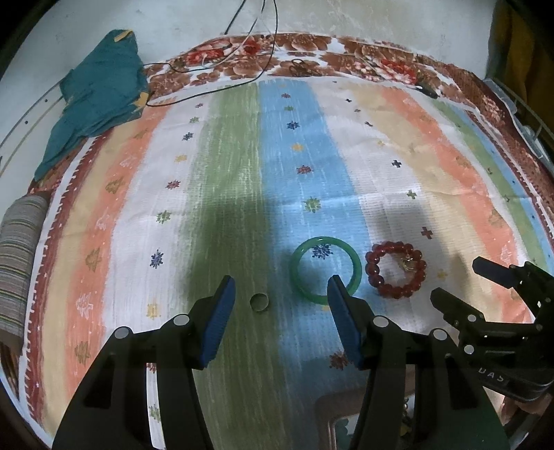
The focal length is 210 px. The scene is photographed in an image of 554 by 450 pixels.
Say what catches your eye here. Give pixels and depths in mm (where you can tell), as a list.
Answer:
- striped roll (17, 256)
- teal cloth (97, 97)
- red bead bracelet (395, 269)
- small metal ring (259, 302)
- green bangle (325, 270)
- small dark clip (428, 91): 464 mm

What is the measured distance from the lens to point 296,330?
18.2 centimetres

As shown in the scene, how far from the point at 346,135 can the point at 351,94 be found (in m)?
0.197

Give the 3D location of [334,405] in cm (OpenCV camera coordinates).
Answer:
(4.9, 16.3, 14.1)

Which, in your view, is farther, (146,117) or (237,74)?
(237,74)

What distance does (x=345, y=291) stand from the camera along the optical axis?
0.327 feet

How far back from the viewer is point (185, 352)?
0.200 feet

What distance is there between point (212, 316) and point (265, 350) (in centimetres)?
11.5

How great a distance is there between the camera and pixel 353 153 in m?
0.296

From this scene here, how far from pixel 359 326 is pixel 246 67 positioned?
680 millimetres

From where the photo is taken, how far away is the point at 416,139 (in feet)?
1.065

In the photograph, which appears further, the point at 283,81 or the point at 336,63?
the point at 336,63

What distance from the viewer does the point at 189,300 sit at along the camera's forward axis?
193mm

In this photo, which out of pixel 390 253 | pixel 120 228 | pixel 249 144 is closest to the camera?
pixel 390 253

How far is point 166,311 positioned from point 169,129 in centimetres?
34.7

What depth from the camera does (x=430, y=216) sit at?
0.774 feet

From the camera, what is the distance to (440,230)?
0.739ft

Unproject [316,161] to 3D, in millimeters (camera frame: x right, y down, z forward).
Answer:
(51, -95, 290)
